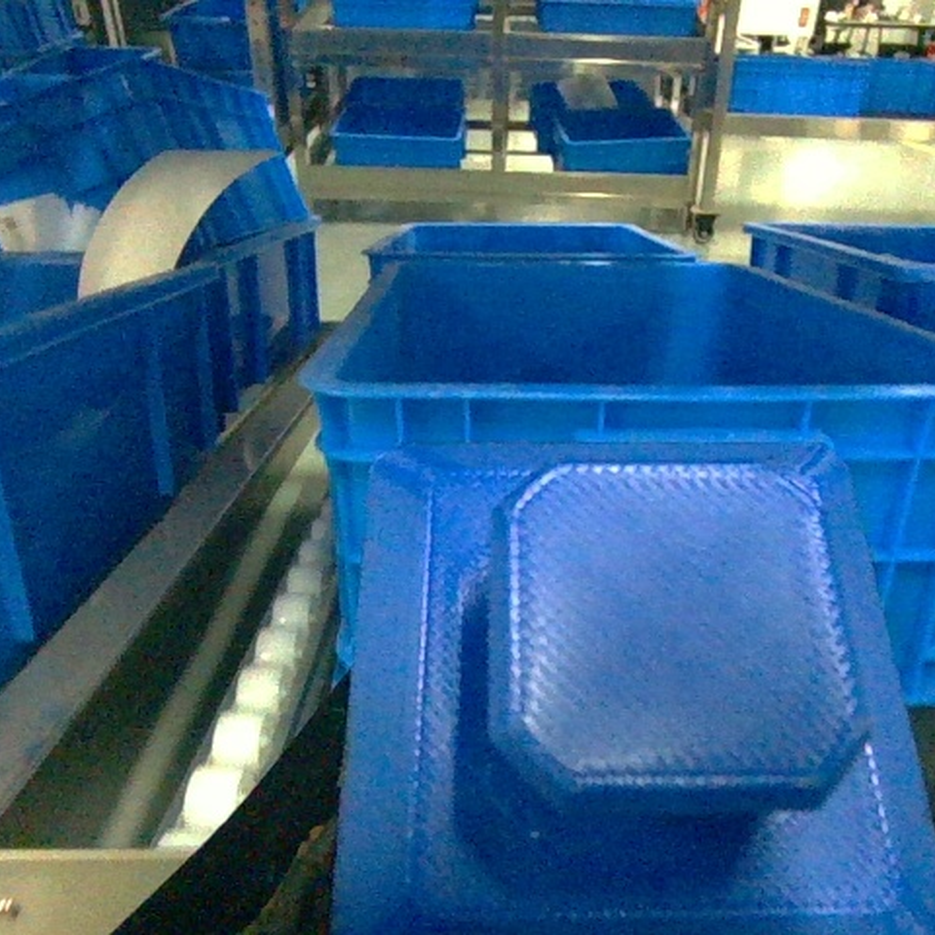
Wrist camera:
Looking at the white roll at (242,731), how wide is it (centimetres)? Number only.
2.6

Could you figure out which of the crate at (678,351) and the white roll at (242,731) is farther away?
crate

